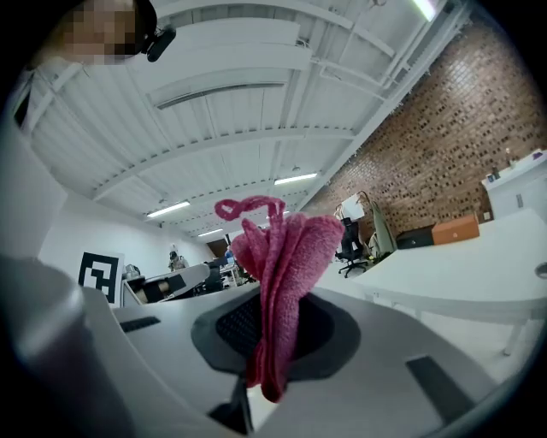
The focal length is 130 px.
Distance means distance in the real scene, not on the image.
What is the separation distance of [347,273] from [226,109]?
3.519 meters

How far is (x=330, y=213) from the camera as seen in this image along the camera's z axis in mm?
4087

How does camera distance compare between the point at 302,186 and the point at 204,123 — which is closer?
the point at 204,123

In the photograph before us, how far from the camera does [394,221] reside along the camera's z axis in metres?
2.024

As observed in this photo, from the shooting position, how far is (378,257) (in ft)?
6.625

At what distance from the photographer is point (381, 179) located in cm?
209.4

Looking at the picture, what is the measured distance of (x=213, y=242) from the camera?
586.9 cm

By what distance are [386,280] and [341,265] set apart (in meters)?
3.180

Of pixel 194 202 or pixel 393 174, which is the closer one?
pixel 393 174

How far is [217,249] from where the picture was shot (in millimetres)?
5823

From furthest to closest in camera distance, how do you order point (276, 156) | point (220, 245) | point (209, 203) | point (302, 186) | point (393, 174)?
point (220, 245)
point (302, 186)
point (209, 203)
point (276, 156)
point (393, 174)

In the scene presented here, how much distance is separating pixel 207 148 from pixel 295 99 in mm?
1557

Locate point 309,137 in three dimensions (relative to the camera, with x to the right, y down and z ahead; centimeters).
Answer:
(63.9, -154.8, 215.9)

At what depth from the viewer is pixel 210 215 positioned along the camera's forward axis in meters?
4.783

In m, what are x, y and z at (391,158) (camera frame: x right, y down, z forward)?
(2.105, -1.112, 1.769)

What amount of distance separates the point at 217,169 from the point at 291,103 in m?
1.960

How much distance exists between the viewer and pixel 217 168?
8.326 ft
